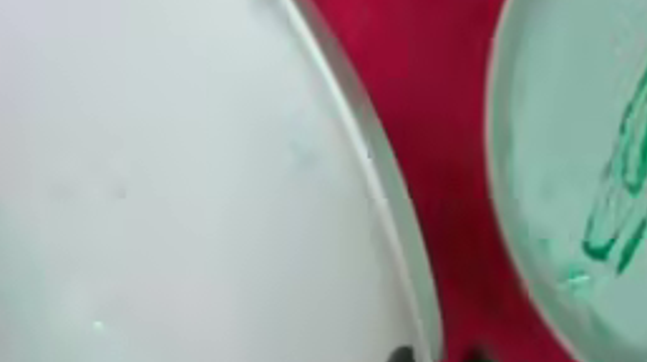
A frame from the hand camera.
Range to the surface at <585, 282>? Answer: about 0.232 m
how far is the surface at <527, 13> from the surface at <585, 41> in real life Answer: about 0.024 m
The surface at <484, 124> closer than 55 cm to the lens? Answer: yes
